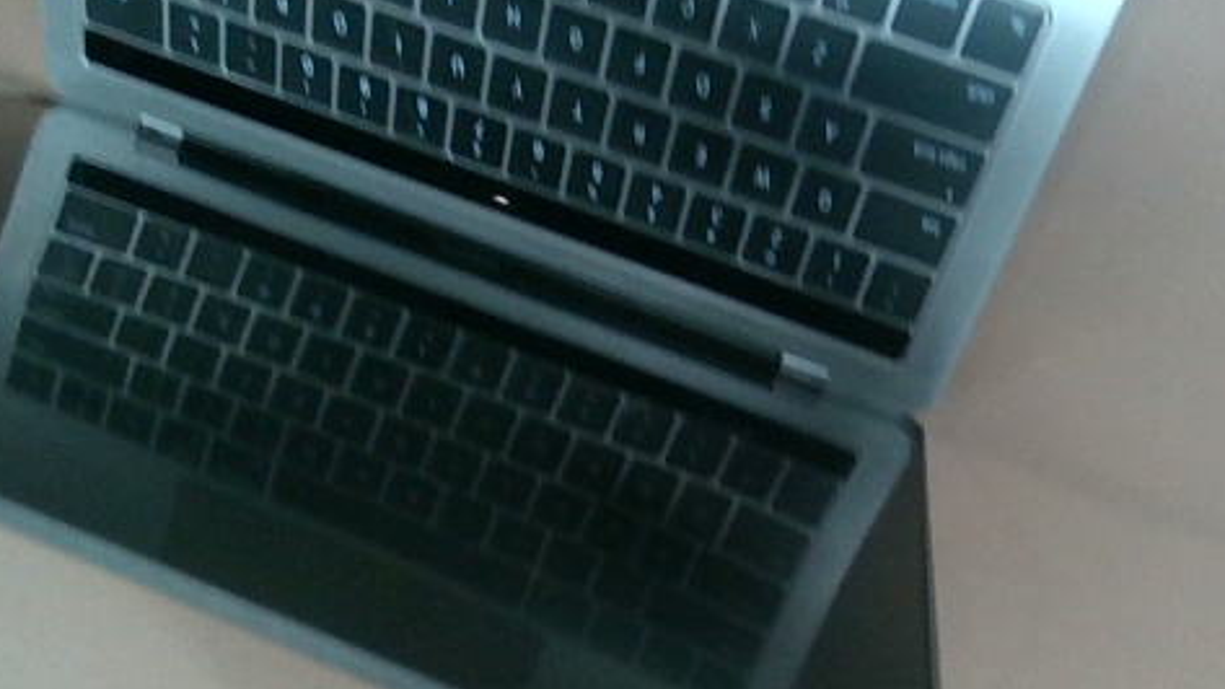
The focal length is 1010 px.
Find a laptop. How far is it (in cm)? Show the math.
Pixel: (516, 205)
Edge pixels: (65, 105), (966, 334)
Apparent size = sqrt((966 - 65)^2 + (334 - 105)^2) = 930 px
Physical size ≈ 29.9 cm
Depth = focal length * physical size / apparent size = 1010 * 29.9 / 930 = 32.5 cm
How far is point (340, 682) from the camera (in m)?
0.441
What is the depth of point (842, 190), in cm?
27.7
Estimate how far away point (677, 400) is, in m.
0.281
